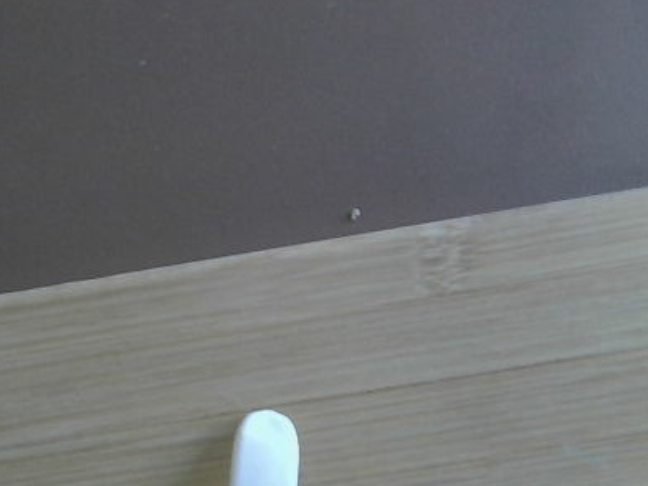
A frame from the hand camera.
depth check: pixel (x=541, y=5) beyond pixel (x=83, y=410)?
yes

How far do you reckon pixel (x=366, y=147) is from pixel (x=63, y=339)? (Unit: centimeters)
10.0cm

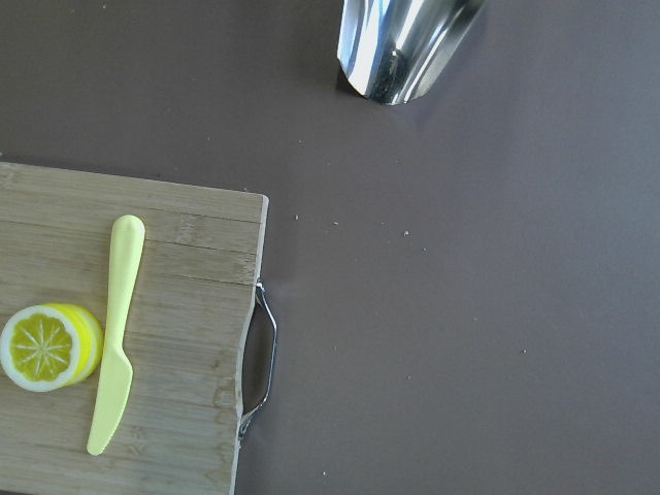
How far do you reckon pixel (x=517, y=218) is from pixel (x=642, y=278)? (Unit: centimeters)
10.1cm

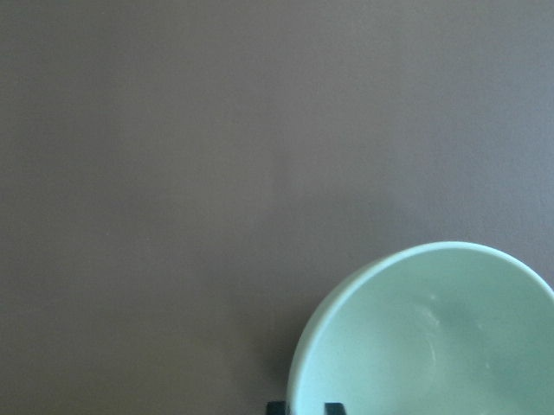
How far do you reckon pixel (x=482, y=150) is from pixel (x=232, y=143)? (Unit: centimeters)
14.4cm

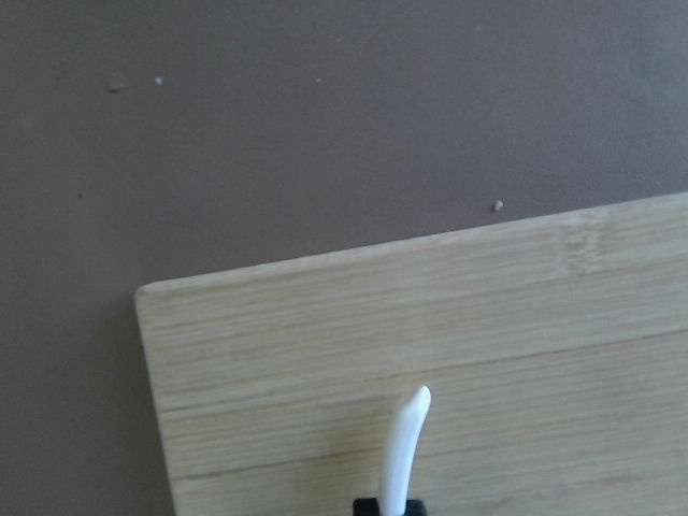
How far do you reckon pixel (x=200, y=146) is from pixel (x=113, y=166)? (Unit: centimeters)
3.2cm

